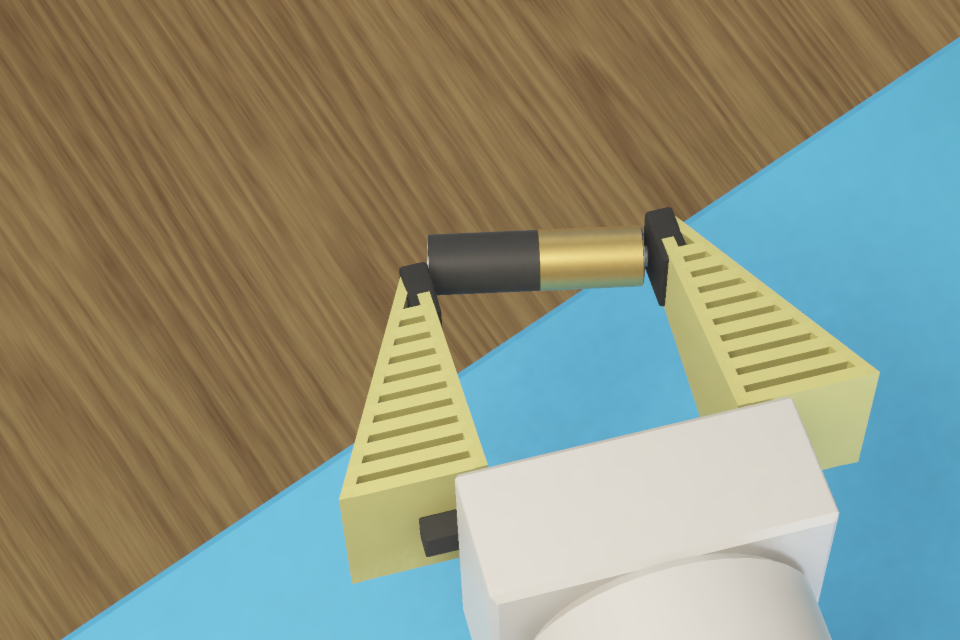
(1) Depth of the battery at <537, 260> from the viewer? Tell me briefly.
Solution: About 0.488 m.
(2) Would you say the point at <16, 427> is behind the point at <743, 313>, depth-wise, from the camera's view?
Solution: Yes
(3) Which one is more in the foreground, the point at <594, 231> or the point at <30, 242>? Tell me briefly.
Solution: The point at <594, 231>, I think.
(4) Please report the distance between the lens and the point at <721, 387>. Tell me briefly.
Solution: About 0.461 m.
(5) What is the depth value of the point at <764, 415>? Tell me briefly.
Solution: Maybe 0.435 m.
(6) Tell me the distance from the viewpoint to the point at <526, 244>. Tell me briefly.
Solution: Roughly 0.489 m from the viewpoint.
